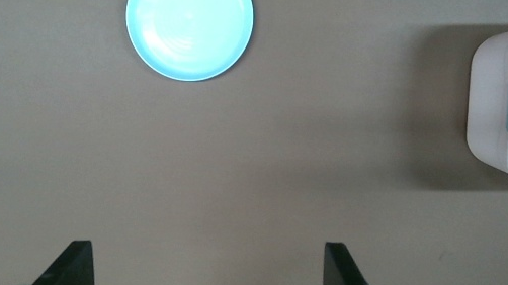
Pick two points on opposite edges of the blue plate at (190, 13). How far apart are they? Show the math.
Real size ≈ 18.5 cm
Edges: (127, 16), (253, 16)
Apparent size = 253 − 127 = 126 px
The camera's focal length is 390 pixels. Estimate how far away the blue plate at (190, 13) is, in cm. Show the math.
Depth = focal length × real size ÷ apparent size = 390 × 18.5 ÷ 126 = 57.3 cm
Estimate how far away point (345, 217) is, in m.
0.62
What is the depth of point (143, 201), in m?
0.62
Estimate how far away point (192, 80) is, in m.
0.58
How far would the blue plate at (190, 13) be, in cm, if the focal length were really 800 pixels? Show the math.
Depth = focal length × real size ÷ apparent size = 800 × 18.5 ÷ 126 = 117.5 cm
